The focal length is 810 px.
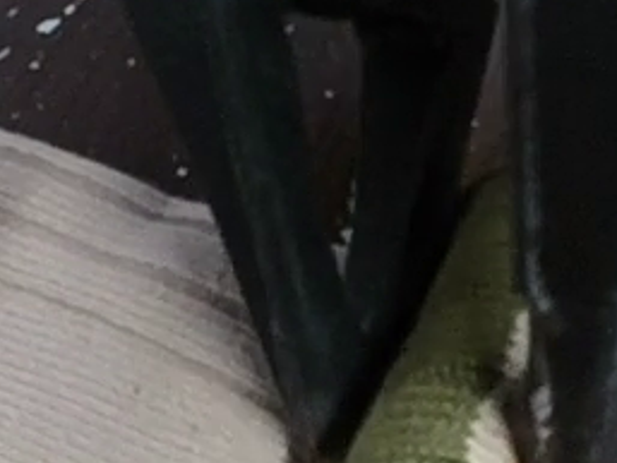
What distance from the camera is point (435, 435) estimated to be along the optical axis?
0.080 metres

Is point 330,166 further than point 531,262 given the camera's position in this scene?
Yes

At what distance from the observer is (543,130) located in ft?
0.195

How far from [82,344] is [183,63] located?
57 mm

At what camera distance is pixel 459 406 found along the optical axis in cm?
8.1

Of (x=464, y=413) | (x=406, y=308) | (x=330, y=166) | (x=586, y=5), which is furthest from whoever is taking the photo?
(x=330, y=166)

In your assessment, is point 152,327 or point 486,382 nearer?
point 486,382

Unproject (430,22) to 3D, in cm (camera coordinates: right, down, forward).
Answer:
(1.7, -2.9, 11.0)

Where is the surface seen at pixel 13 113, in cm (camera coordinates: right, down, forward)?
(-6.2, -2.4, 16.0)

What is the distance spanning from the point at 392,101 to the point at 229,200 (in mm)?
36

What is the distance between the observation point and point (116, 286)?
0.131 metres

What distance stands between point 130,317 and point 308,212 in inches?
1.83

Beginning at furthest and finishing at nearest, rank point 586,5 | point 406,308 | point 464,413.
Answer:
point 406,308 > point 464,413 > point 586,5

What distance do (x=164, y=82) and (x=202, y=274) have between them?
0.156 ft

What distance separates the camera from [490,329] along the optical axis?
0.294ft

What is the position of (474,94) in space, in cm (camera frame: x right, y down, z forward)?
(2.5, -2.1, 11.9)

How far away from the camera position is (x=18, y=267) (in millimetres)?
133

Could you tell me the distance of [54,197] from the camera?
0.456 ft

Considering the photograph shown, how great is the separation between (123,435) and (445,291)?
5.3 cm

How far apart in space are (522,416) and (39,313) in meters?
0.082

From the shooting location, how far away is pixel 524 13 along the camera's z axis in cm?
5.7

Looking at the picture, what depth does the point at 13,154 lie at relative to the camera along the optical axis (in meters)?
0.144

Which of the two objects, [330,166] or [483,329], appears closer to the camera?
[483,329]
